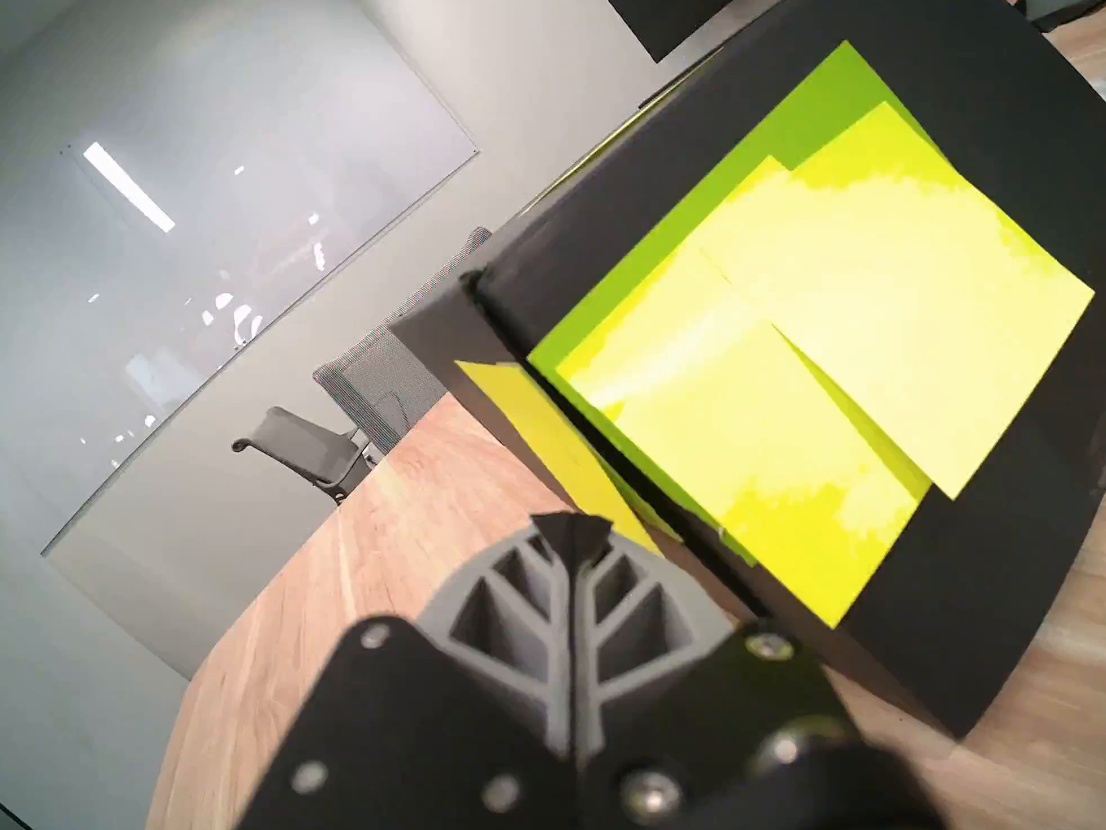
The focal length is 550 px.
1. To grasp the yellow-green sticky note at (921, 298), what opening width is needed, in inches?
I'd put it at 3.0 in.
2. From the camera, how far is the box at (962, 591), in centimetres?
The box at (962, 591) sits about 11.2 cm away.
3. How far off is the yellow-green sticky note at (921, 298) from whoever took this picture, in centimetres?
About 11.9 cm from the camera.
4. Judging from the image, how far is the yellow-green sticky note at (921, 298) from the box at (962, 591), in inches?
Just about 2.6 in.
